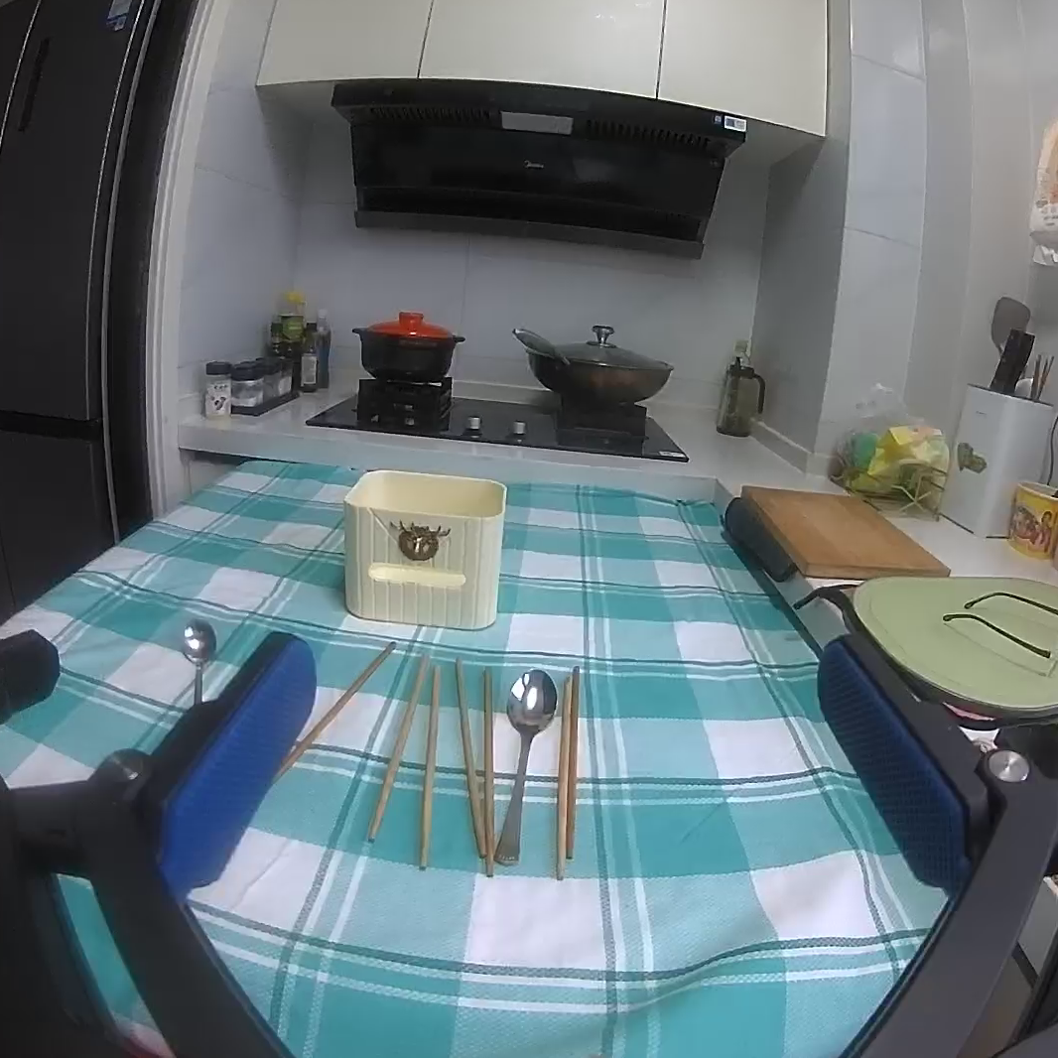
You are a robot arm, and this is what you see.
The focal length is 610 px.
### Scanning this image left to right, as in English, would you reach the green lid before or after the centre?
after

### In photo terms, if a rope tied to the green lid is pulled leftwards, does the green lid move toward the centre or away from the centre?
toward the centre

